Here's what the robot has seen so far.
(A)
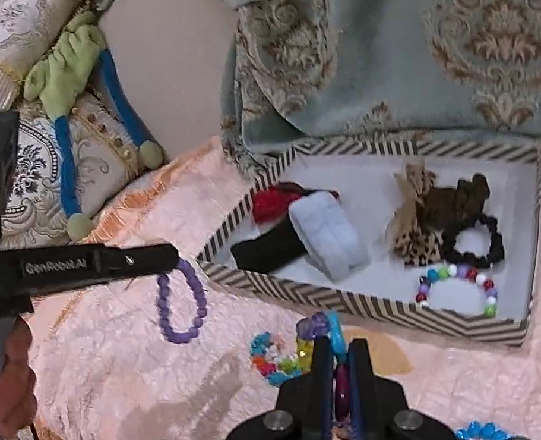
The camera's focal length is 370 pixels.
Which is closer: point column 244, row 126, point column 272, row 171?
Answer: Between point column 244, row 126 and point column 272, row 171, the one that comes first in depth is point column 272, row 171.
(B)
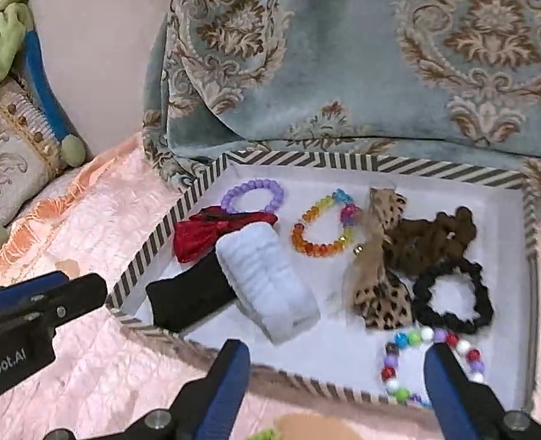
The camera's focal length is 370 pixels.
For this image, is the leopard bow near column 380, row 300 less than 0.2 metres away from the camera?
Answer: Nope.
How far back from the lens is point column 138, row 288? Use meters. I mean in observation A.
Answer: The distance from the camera to point column 138, row 288 is 0.472 metres.
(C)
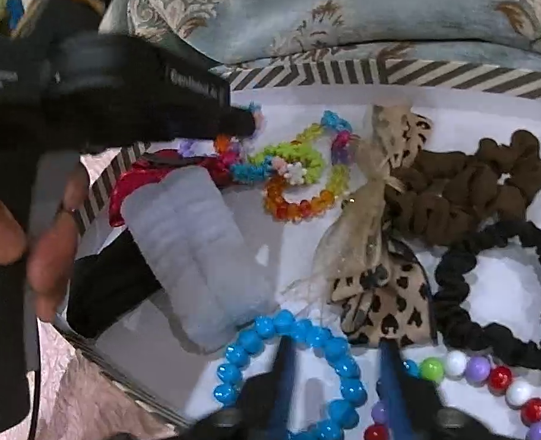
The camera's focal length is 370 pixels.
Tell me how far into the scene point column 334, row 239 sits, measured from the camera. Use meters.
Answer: Relative to the camera, point column 334, row 239 sits at a depth of 0.157 metres.
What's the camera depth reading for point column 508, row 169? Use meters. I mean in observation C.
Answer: Point column 508, row 169 has a depth from the camera of 0.134 metres.
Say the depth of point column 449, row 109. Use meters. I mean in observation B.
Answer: Judging by eye, point column 449, row 109 is 0.320 metres from the camera.
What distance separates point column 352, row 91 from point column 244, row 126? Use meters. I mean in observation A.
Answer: The Euclidean distance from point column 352, row 91 to point column 244, row 126 measures 0.194 metres.
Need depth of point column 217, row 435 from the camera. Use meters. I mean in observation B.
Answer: The scene depth at point column 217, row 435 is 0.081 metres.
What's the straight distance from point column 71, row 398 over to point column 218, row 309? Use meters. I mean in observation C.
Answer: Straight-line distance, point column 71, row 398 to point column 218, row 309: 0.123 metres.
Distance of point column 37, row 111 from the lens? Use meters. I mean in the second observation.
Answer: The camera's distance to point column 37, row 111 comes out to 0.725 metres.
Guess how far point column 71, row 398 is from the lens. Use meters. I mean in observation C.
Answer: Point column 71, row 398 lies at roughly 0.177 metres from the camera.
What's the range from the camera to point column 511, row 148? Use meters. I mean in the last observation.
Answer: Relative to the camera, point column 511, row 148 sits at a depth of 0.135 metres.
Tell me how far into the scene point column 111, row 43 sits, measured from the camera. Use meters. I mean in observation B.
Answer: Measured from the camera, point column 111, row 43 is 0.585 metres away.
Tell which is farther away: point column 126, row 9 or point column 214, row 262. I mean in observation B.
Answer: Of point column 126, row 9 and point column 214, row 262, the one with the larger depth is point column 126, row 9.
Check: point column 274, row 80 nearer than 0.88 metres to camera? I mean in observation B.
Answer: Yep.
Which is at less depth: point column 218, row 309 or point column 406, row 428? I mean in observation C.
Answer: Between point column 406, row 428 and point column 218, row 309, the nearer to the camera turns out to be point column 406, row 428.
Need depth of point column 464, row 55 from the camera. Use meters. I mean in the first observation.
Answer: The z-distance from the camera to point column 464, row 55 is 0.364 metres.
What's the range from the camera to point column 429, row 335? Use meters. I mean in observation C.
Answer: Along the camera's viewing axis, point column 429, row 335 is 0.122 metres out.
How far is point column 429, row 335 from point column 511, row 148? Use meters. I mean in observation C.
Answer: Taking depth into account, point column 429, row 335 and point column 511, row 148 are 0.092 metres apart.
